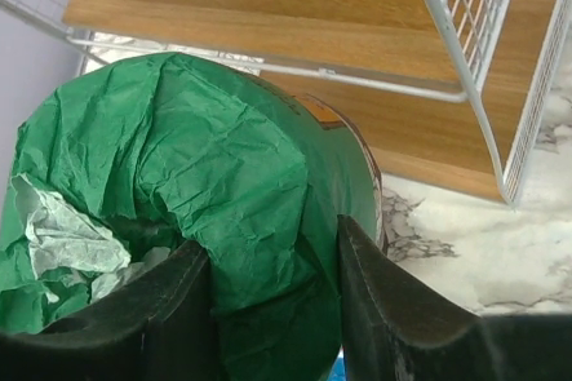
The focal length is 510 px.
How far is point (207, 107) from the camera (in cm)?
12.6
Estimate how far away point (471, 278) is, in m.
0.430
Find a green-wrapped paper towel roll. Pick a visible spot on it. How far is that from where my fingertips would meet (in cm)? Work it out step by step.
Where the fingertips would meet: pixel (283, 227), depth ~ 14.9 cm
Green-wrapped paper towel roll: pixel (155, 151), depth ~ 12.1 cm
Ahead = object depth - fingertip depth = 12.1 - 14.9 = -2.8 cm
Right of the fingertips ~ -2.9 cm
Down from the fingertips ~ -2.2 cm
Total distance = sqrt(ahead**2 + right**2 + down**2) = sqrt((-2.8)**2 + (-2.9)**2 + (-2.2)**2) = 4.6 cm
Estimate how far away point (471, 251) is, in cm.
43.5
